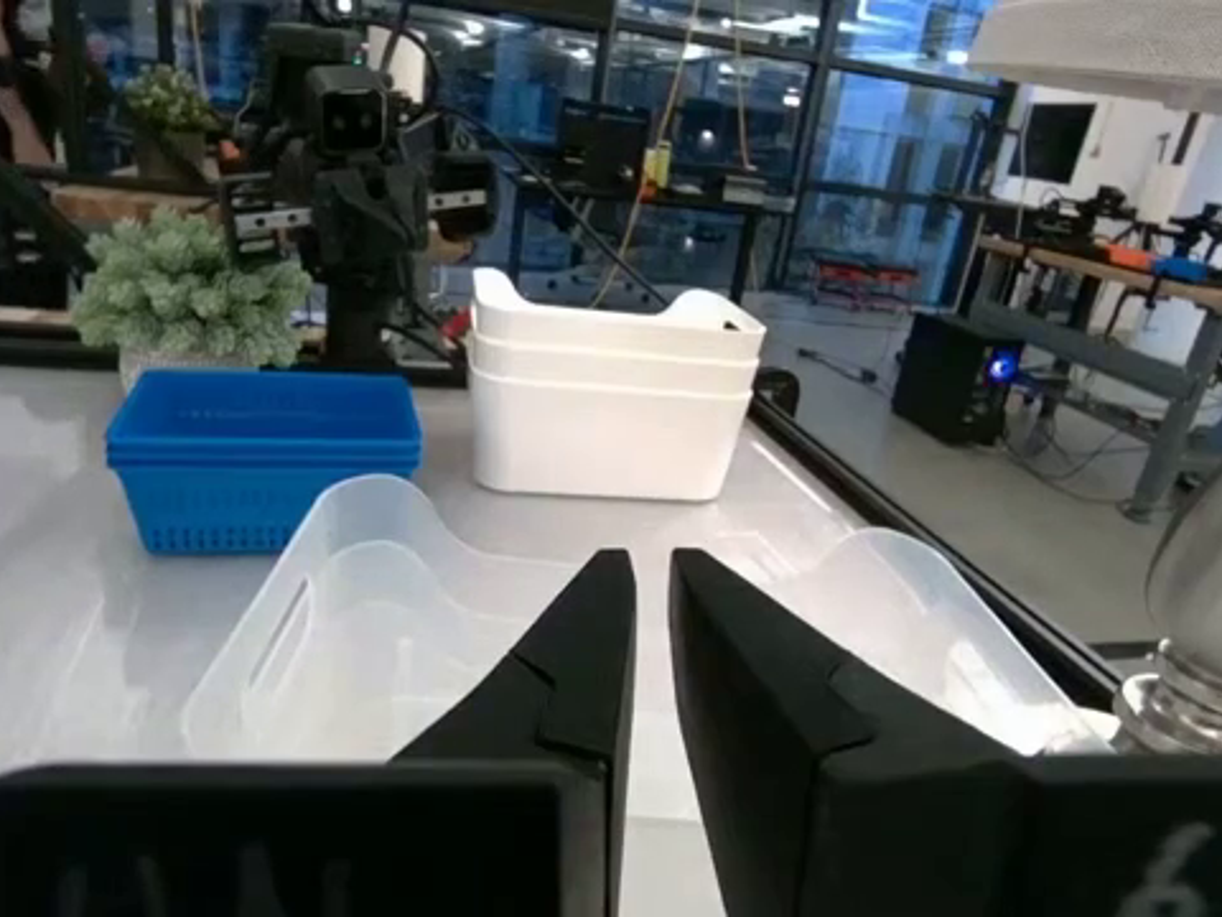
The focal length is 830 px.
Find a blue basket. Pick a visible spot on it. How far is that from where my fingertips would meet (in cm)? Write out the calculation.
Where the fingertips would meet: at (673, 595), depth ≈ 10.9 cm
Blue basket: at (235, 441), depth ≈ 41.2 cm
Forward = object depth - fingertip depth = 41.2 - 10.9 = 30.3 cm
Right of the fingertips ≈ -18.8 cm
Down from the fingertips ≈ -2.4 cm
Distance = √(forward² + right² + down²) = √(30.3² + (-18.8)² + (-2.4)²) = 35.7 cm
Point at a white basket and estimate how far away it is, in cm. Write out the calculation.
Position in the image: (701, 329)
Edge pixels: (473, 303), (762, 334)
Span in the image = √((762 - 473)² + (334 - 303)²) = 291 px
Physical span ≈ 18.5 cm
Distance = focal length · physical span / span in the image = 830 · 18.5 / 291 = 52.8 cm
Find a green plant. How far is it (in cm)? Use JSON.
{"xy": [169, 301], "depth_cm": 52.6}
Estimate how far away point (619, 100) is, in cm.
400.7
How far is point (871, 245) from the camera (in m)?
4.43
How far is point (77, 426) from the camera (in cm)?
55.7
